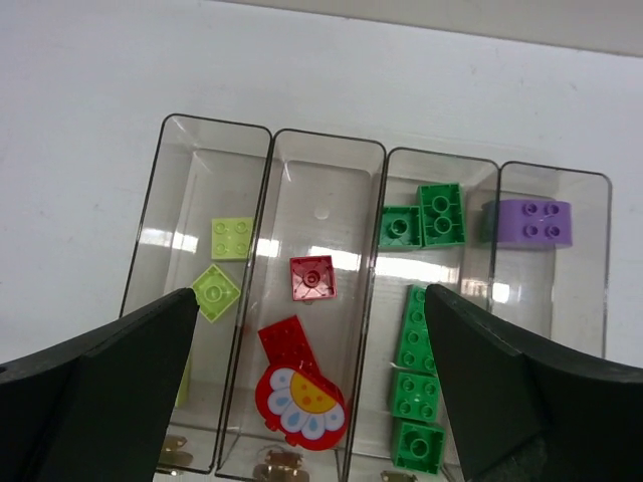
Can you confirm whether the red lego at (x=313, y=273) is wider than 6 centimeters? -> no
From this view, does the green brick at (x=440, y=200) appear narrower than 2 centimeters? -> no
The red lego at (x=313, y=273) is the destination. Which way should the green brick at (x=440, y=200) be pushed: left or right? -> left
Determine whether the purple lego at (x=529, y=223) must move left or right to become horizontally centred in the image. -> left
